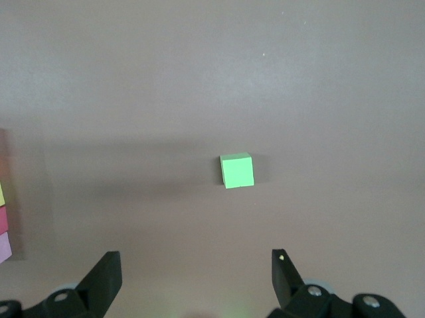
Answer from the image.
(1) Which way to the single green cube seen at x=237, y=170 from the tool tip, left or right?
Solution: right
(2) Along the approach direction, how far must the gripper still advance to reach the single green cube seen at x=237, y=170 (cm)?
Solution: 35.9
